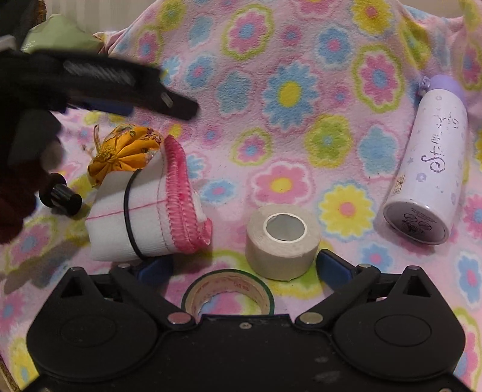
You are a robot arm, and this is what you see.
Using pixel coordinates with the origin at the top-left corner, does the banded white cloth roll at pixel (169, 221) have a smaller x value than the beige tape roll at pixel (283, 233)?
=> yes
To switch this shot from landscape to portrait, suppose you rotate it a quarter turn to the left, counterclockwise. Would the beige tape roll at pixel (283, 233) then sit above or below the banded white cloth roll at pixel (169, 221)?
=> above
